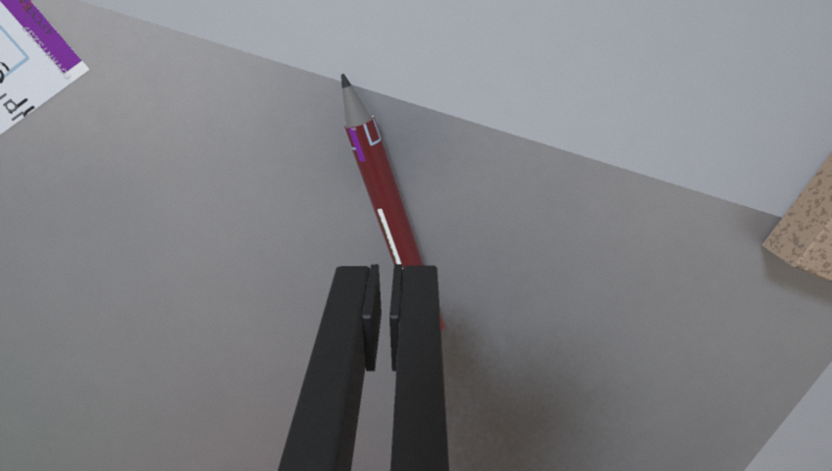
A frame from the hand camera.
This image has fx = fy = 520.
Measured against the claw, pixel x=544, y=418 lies right.
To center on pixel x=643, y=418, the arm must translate right.
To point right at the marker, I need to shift 6 mm left and 11 mm up.
